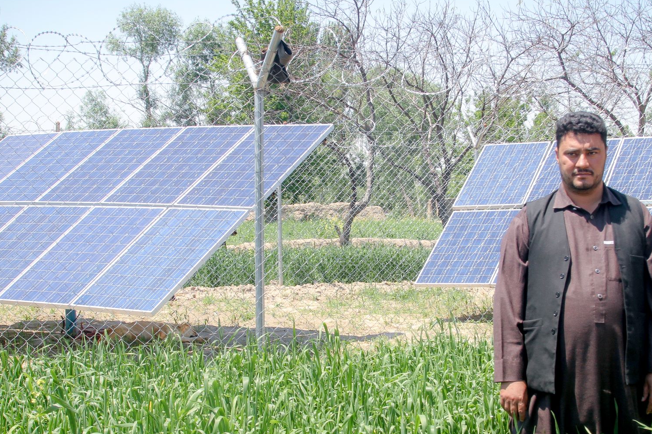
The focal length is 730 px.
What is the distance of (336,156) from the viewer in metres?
12.4

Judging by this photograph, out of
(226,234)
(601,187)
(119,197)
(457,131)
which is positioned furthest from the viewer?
(457,131)

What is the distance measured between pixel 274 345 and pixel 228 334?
2.41 m

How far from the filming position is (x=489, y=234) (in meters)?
7.60

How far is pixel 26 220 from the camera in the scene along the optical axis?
6.58 metres

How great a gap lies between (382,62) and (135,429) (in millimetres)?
10199

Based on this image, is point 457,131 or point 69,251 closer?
point 69,251

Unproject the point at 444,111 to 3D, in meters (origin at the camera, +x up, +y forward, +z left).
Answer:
(1.75, 12.25, -1.98)

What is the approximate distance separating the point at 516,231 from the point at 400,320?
4990 millimetres

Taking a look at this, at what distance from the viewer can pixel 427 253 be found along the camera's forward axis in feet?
38.7

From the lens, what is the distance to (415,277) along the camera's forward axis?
1090 cm

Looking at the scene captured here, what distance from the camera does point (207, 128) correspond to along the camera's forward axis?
7318 millimetres

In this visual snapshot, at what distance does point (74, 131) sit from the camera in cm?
803

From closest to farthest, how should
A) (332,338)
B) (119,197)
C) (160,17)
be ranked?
(332,338)
(119,197)
(160,17)

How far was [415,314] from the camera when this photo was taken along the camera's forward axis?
8093mm

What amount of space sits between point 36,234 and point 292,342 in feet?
9.59

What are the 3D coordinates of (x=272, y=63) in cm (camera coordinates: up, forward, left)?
(100, 486, 34)

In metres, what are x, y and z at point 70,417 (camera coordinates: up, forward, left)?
(-0.85, 3.08, 1.08)

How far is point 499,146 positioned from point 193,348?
539 cm

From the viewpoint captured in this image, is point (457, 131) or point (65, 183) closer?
point (65, 183)

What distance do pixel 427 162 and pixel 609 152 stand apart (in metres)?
4.28

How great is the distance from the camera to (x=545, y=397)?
110 inches

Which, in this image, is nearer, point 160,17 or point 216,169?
point 216,169
